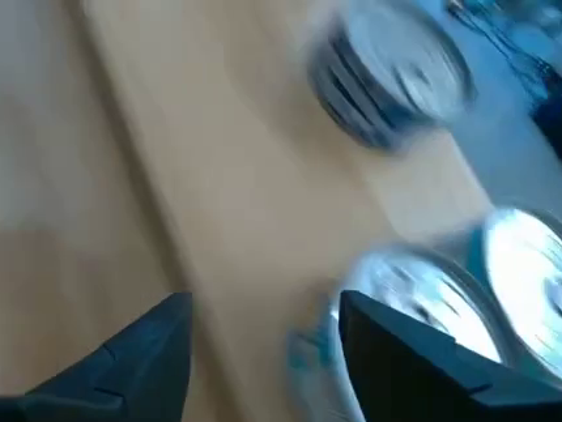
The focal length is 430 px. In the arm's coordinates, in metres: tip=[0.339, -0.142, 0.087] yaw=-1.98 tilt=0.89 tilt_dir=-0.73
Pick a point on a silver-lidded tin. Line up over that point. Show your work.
Silver-lidded tin: at (390, 72)
Going straight down, the gripper lands at: (204, 350)
Error right in the image ≈ 0.076 m
Error up in the image ≈ 0.133 m
Image right, in the arm's axes = (cos(yaw), sin(yaw)) = (cos(-1.98), sin(-1.98)) = (-0.398, -0.917)
Image up, in the arm's axes = (-sin(yaw), cos(yaw)) = (0.917, -0.398)
Move = error right * image right + error up * image up = 0.076 * (-0.398, -0.917) + 0.133 * (0.917, -0.398) = (0.092, -0.123) m
Goal = tip + move = (0.339, -0.142) + (0.092, -0.123) = (0.431, -0.265) m
Length of the move = sqrt(0.092^2 + (-0.123)^2) = 0.154 m
Lined up already (within 0.02 m)? 0.154 >= 0.02, so no
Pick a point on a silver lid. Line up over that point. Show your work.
Silver lid: at (558, 314)
Going straight down, the gripper lands at: (204, 350)
Error right in the image ≈ 0.151 m
Error up in the image ≈ 0.022 m
Image right, in the arm's axes = (cos(yaw), sin(yaw)) = (cos(-1.98), sin(-1.98)) = (-0.398, -0.917)
Image up, in the arm's axes = (-sin(yaw), cos(yaw)) = (0.917, -0.398)
Move = error right * image right + error up * image up = 0.151 * (-0.398, -0.917) + 0.022 * (0.917, -0.398) = (-0.040, -0.147) m
Goal = tip + move = (0.339, -0.142) + (-0.040, -0.147) = (0.299, -0.289) m
Length of the move = sqrt((-0.040)^2 + (-0.147)^2) = 0.152 m
Lined up already (within 0.02 m)? 0.152 >= 0.02, so no
